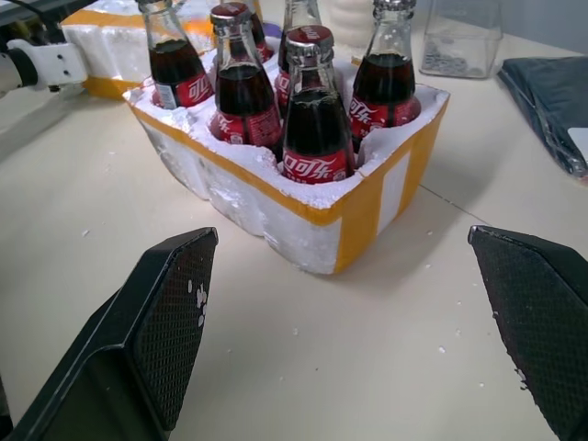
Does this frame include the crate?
yes
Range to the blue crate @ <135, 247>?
I can't spot any blue crate.
